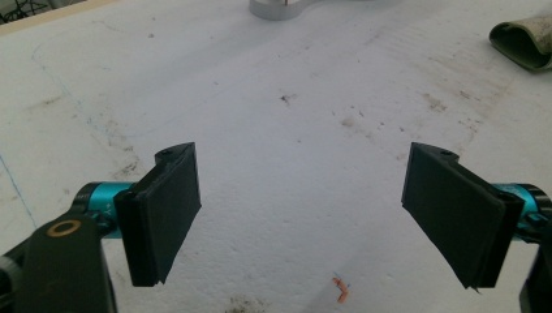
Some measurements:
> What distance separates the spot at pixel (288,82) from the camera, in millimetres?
230 millimetres
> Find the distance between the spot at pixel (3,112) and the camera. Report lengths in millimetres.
200 millimetres
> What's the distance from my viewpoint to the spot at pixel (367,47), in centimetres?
27.0 centimetres
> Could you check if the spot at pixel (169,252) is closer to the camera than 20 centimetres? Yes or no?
yes
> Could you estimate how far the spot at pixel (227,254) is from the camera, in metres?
0.141 metres
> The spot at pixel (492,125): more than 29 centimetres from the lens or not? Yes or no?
no
